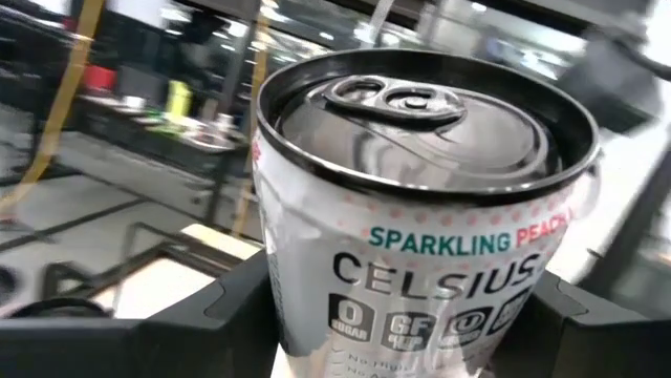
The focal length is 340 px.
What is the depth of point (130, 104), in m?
2.24
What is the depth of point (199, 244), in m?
0.73
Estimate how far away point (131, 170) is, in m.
3.35
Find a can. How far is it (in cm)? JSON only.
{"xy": [425, 151], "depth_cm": 6.0}
